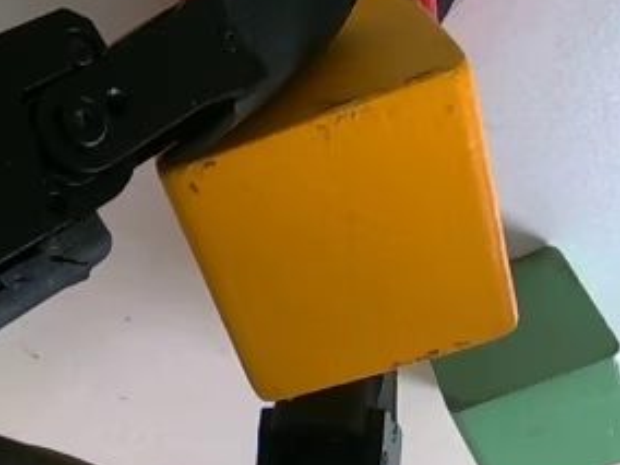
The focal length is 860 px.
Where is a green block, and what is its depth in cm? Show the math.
Pixel: (544, 407)
Edges: (457, 419), (617, 339)
Apparent size = √((617 − 457)² + (419 − 339)²) = 179 px
Real size ≈ 4.3 cm
Depth = focal length × real size ÷ apparent size = 860 × 4.3 ÷ 179 = 20.7 cm
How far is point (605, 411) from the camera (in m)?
0.216
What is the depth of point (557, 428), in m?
0.219
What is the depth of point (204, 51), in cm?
9.4
